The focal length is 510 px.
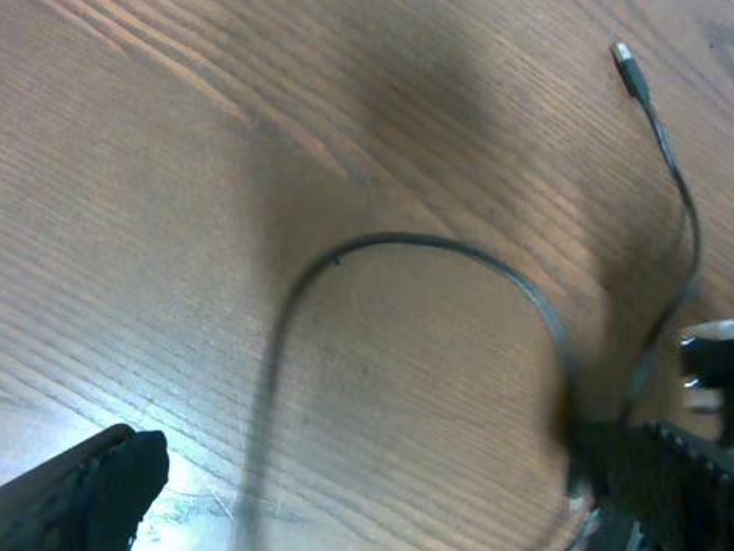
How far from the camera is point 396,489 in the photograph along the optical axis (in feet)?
0.941

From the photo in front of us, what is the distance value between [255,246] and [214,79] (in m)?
0.098

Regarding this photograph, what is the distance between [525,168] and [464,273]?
0.084 m

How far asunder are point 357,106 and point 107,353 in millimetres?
195

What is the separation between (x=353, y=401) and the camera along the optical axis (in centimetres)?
28.6

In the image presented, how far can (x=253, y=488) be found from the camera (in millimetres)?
270

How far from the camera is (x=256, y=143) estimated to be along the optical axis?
0.952 feet

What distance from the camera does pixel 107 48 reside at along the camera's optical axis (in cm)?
27.8

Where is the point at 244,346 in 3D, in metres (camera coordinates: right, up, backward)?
(-0.066, -0.039, -0.277)

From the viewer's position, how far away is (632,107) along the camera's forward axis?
1.153ft

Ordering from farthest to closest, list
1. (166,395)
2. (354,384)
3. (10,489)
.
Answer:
(354,384)
(166,395)
(10,489)

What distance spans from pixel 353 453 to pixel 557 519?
138 millimetres

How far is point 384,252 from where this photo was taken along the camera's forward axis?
0.300 metres

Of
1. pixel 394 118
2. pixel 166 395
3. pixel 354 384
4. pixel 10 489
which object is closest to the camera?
pixel 10 489

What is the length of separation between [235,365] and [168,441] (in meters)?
0.050

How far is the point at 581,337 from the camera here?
1.059 ft

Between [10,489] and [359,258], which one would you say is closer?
[10,489]

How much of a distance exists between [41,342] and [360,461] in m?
0.176

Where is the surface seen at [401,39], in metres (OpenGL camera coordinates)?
(0.022, 0.149, -0.317)

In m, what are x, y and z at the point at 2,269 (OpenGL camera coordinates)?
(-0.181, 0.003, -0.255)

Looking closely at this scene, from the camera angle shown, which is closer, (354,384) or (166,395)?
(166,395)

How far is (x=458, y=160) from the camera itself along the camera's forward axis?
0.317m

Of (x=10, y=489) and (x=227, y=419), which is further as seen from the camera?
(x=227, y=419)
